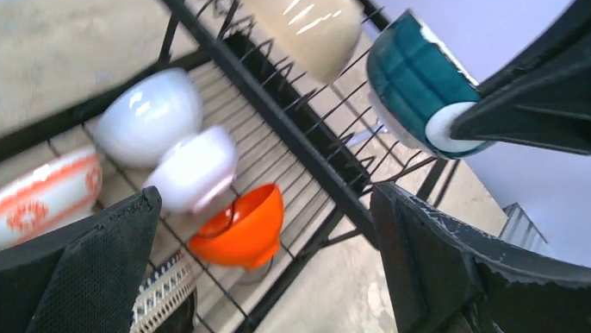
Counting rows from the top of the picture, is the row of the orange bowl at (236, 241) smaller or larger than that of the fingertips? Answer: larger
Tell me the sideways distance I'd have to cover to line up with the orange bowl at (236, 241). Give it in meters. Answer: left: 0.04 meters
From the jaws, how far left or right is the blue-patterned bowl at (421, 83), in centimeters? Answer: right: 9 centimeters
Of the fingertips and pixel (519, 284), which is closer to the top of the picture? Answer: the fingertips
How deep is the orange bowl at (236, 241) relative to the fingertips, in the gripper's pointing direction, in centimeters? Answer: 8 centimeters
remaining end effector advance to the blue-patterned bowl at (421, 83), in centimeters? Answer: 9 centimeters
